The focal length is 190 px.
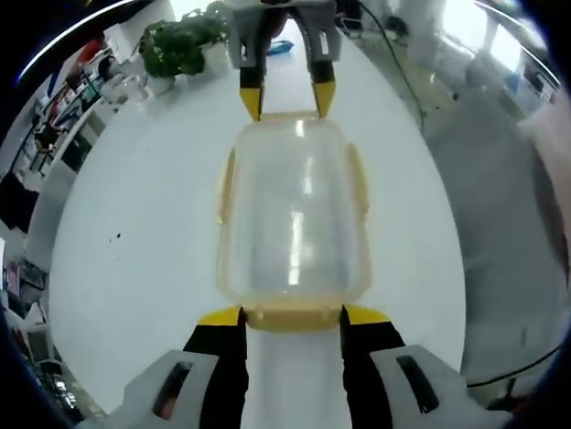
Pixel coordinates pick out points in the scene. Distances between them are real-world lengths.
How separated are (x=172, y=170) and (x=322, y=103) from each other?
293mm

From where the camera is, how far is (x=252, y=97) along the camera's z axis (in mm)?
168

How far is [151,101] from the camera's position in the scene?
52.6 cm

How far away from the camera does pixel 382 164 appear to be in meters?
0.269

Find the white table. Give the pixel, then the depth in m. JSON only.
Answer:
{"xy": [131, 225], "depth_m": 0.280}

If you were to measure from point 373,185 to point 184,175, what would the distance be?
31.0 cm

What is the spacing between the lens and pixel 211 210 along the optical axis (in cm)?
26.8

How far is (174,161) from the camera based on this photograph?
0.328 m

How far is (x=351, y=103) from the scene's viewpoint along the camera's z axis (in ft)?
1.124

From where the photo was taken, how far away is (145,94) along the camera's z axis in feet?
1.711

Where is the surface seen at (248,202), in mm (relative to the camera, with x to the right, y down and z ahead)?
(-40, -13, 210)

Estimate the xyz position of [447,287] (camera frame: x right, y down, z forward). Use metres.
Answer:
(0.218, 0.098, 0.179)

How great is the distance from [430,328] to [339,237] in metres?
0.180

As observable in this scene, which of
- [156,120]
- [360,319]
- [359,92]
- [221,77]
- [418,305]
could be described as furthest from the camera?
[221,77]

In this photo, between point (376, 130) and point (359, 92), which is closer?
point (376, 130)

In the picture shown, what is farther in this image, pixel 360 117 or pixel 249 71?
pixel 360 117

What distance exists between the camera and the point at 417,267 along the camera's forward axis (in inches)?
7.87

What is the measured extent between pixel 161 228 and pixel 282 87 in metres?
0.396
